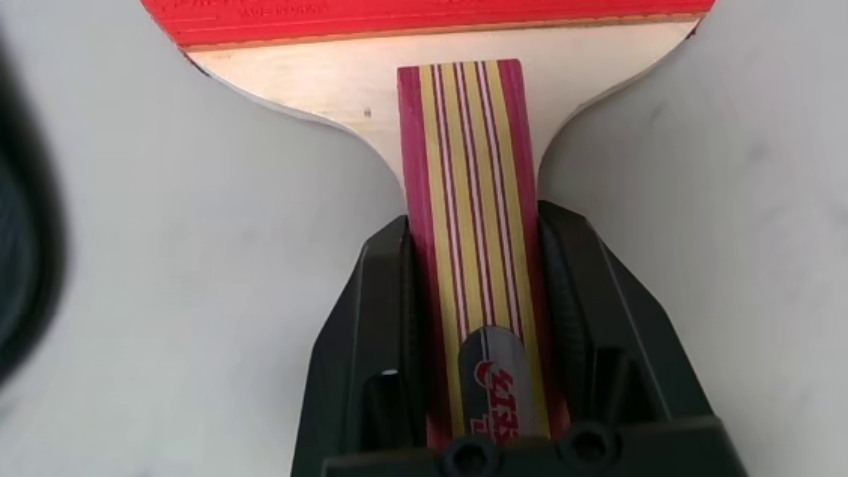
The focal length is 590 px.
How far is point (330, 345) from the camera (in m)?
0.085
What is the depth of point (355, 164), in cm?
14.4
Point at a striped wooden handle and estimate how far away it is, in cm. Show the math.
Position in the image: (466, 140)
Opposite edges: (418, 257), (538, 246)
Apparent span = sqrt((538 - 418)^2 + (257 - 246)^2) = 121 px
Actual span: about 2.3 cm
Distance from the camera = focal length * actual span / apparent span = 590 * 2.3 / 121 = 11.2 cm
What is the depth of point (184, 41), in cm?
12.7
